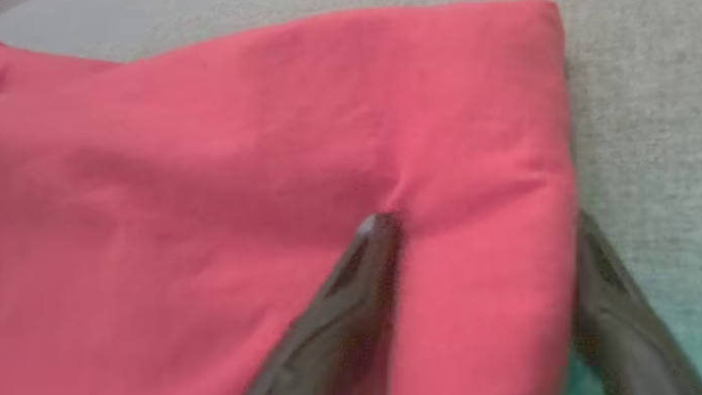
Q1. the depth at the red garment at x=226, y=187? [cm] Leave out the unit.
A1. 10.9

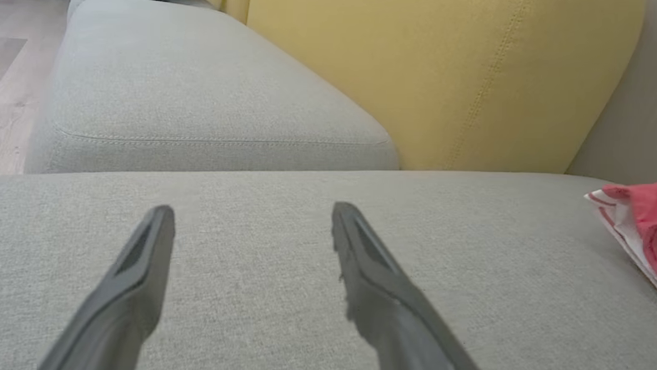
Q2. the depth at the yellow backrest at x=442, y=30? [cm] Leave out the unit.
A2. 68.9

